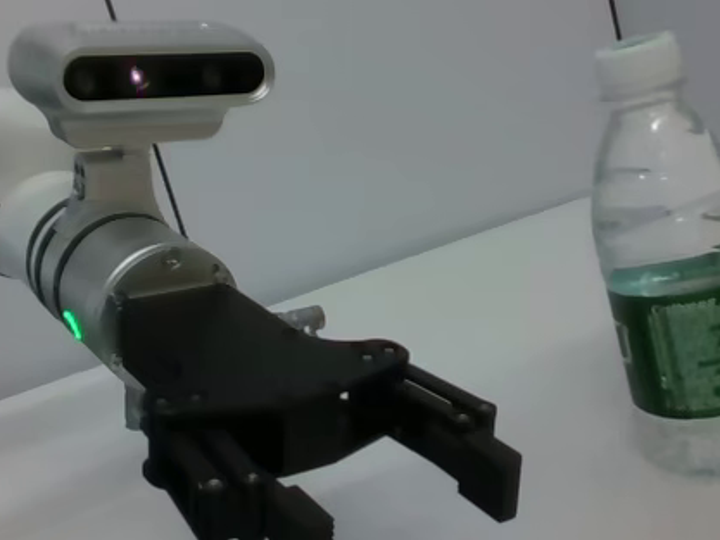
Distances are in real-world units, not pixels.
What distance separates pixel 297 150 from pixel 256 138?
36 mm

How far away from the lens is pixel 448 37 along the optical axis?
2.837 ft

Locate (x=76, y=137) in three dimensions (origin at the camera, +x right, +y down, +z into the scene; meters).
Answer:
(-0.103, -0.049, 0.377)

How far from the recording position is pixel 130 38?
36.4 cm

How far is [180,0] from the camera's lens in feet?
2.62

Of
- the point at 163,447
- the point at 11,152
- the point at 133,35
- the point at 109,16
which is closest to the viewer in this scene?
the point at 163,447

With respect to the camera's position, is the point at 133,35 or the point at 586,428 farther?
the point at 586,428

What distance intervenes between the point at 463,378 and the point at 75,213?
273 millimetres

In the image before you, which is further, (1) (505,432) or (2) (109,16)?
(2) (109,16)

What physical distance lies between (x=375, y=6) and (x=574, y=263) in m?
0.27

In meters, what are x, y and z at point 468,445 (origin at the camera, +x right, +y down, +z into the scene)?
(0.032, 0.052, 0.314)

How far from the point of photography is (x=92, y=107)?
1.178ft

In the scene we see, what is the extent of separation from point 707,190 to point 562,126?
508mm

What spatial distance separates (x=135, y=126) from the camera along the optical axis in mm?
385

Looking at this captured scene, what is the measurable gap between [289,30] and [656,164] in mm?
473

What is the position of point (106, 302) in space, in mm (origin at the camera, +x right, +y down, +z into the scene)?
(-92, 12, 376)

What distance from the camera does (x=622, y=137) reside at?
420 mm

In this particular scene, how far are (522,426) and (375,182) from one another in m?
0.38

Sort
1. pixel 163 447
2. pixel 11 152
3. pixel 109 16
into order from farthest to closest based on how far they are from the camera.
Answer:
pixel 109 16 → pixel 11 152 → pixel 163 447

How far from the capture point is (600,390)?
548 millimetres

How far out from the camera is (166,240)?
392 millimetres

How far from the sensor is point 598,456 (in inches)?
19.02

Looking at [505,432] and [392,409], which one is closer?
[392,409]
